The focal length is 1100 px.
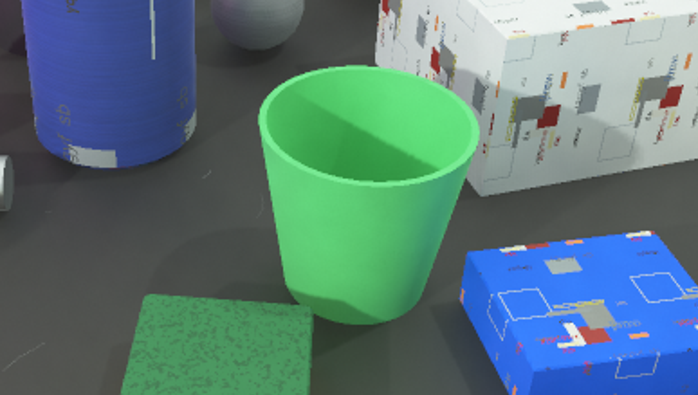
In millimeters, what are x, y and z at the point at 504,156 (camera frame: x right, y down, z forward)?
(75, -21, 549)

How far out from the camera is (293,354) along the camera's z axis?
42.8 cm

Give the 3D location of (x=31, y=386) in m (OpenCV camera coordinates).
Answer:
(-0.128, 0.077, 0.436)

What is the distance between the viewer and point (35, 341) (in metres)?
0.46

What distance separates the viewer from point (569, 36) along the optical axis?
51.9cm

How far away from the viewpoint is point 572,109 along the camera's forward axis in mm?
547

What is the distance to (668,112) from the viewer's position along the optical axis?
573mm

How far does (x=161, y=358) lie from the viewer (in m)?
0.42

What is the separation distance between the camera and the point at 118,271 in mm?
496

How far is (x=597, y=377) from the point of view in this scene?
441mm

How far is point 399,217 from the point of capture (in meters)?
0.43
